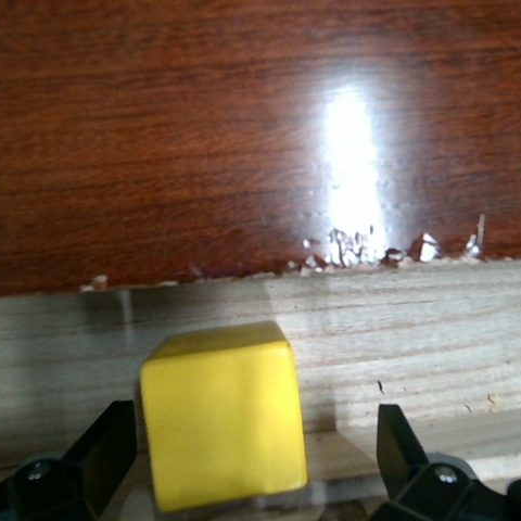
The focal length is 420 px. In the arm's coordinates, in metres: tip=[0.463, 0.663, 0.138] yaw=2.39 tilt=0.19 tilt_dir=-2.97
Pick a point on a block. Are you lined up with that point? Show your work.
Block: pixel (218, 388)
Going straight down, the gripper lands at: (260, 415)
Error right in the picture ≈ -0.015 m
Error up in the picture ≈ 0.017 m
Picture right, in the arm's axes = (cos(yaw), sin(yaw)) = (cos(2.39), sin(2.39)) = (-0.731, 0.683)
Picture up, in the arm's axes = (-sin(yaw), cos(yaw)) = (-0.683, -0.731)
Move = error right · picture right + error up · picture up = -0.015 · (-0.731, 0.683) + 0.017 · (-0.683, -0.731) = (-0.001, -0.023) m
New position = tip + move = (0.463, 0.663) + (-0.001, -0.023) = (0.462, 0.640) m
Length of the move = √((-0.001)² + (-0.023)²) = 0.023 m
Lined up (within 0.02 m)? 0.023 ≥ 0.02, so no
